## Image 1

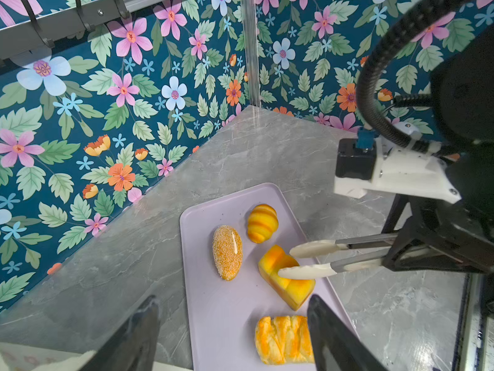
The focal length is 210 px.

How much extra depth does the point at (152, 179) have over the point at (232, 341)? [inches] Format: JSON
{"estimate_in": 11.4}
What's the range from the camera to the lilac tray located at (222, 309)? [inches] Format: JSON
{"estimate_in": 15.3}
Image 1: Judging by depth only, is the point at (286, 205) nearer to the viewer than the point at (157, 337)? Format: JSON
{"estimate": false}
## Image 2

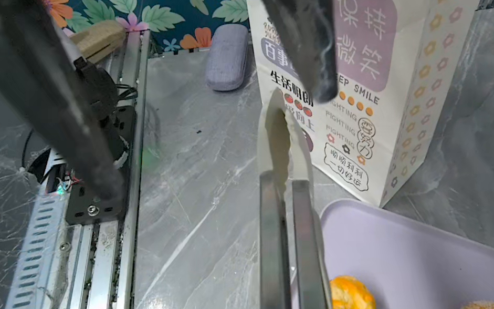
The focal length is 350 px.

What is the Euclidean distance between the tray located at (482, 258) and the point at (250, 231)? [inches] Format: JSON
{"estimate_in": 10.8}
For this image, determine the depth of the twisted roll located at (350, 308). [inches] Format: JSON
{"estimate_in": 12.6}
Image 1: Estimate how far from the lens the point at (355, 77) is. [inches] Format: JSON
{"estimate_in": 25.3}
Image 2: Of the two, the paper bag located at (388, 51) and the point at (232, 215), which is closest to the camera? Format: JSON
{"estimate": "paper bag located at (388, 51)"}
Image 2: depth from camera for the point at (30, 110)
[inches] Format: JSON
{"estimate_in": 3.2}
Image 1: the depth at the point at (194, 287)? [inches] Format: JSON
{"estimate_in": 16.5}
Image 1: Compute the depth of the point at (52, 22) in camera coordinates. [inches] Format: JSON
{"estimate_in": 13.1}
